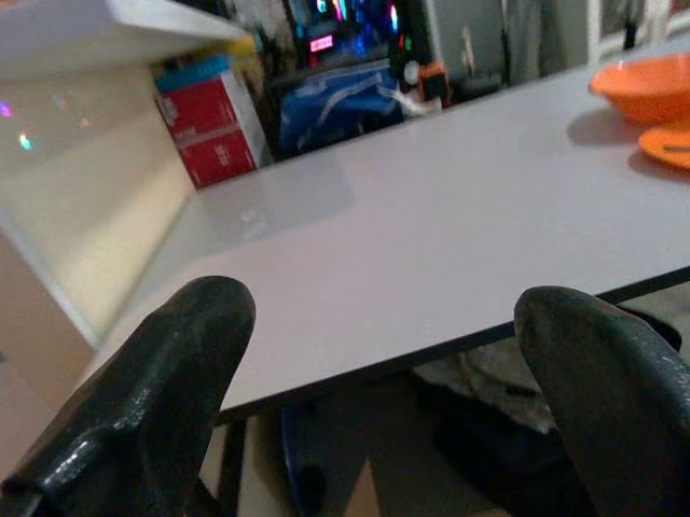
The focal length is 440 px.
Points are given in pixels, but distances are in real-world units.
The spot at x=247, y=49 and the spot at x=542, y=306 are 1015 millimeters apart.
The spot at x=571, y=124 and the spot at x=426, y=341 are 473 millimeters apart.
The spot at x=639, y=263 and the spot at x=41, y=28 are 486 millimeters apart.
